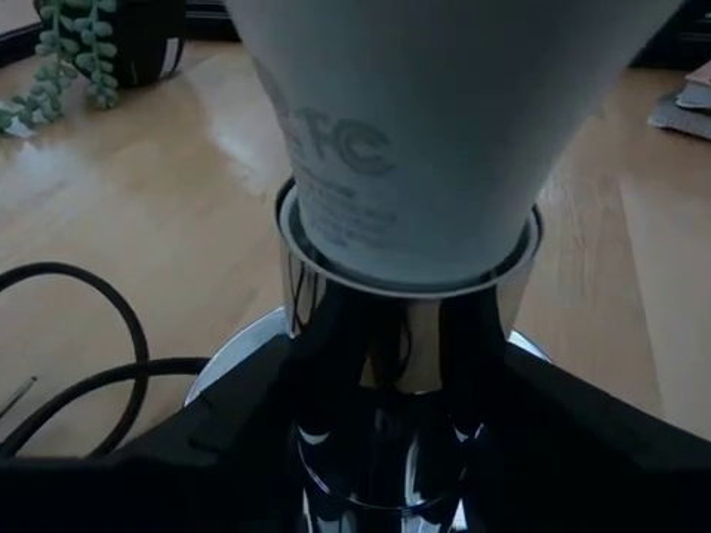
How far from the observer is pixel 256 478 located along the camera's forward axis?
0.230ft

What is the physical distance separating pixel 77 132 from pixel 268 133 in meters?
0.121

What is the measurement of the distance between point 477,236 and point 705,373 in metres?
0.132

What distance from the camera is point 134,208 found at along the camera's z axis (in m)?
0.234

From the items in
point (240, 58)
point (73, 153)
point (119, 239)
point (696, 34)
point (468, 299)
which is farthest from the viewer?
point (240, 58)

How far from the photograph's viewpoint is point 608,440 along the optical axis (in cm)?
6.2

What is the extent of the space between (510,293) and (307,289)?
0.107 ft

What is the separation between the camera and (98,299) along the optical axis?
0.195m

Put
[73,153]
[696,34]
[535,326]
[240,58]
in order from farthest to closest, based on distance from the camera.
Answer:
[240,58], [696,34], [73,153], [535,326]

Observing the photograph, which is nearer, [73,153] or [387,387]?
[387,387]

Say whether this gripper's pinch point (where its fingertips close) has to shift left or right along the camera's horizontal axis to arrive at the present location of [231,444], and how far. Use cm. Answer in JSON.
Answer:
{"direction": "left", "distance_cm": 2.3}

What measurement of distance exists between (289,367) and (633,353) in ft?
0.409

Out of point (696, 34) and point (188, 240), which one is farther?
point (696, 34)

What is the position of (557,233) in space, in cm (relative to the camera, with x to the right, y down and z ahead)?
(8.6, -1.4, 20.6)

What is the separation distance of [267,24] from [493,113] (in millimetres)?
26

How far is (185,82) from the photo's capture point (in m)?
0.368

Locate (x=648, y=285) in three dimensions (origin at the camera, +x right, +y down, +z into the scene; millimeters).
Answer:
(109, 7, 181)

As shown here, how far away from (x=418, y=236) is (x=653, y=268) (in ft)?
0.539

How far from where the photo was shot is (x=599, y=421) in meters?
0.067

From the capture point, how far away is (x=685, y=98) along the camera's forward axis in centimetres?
26.5

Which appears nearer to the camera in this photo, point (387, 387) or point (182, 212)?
point (387, 387)

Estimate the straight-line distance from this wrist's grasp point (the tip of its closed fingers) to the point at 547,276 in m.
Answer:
0.102

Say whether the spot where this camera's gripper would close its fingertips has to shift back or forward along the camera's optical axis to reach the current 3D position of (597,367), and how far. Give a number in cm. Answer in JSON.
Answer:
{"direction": "forward", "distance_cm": 4.3}

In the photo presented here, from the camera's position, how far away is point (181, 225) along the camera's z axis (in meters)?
0.226

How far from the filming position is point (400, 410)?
0.272ft

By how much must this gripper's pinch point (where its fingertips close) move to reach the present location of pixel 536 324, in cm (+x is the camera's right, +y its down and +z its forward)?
(5.5, 0.0, 5.7)

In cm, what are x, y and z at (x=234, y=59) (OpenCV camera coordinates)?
(-10.5, -17.9, 41.3)
